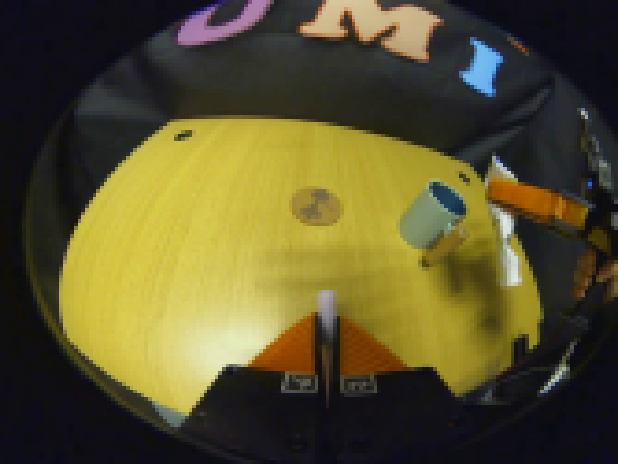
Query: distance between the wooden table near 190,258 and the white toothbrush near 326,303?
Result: Approximately 168 millimeters.
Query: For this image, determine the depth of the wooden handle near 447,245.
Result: Approximately 198 millimeters.
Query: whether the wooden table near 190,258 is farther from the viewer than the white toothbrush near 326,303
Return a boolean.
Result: True
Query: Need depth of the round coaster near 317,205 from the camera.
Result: Approximately 282 millimeters.
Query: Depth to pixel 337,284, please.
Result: Approximately 216 millimeters.
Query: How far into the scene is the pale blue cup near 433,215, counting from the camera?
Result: Approximately 213 millimeters.
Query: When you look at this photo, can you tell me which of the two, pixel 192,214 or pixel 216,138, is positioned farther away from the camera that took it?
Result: Pixel 216,138.
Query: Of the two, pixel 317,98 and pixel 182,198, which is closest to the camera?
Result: Pixel 182,198.
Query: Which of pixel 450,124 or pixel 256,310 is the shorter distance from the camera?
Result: Pixel 256,310.
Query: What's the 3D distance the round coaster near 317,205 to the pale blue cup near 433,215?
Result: Approximately 154 millimeters.
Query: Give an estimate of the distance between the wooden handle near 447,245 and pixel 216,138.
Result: Approximately 454 millimeters.
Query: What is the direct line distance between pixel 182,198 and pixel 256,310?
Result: Approximately 208 millimeters.
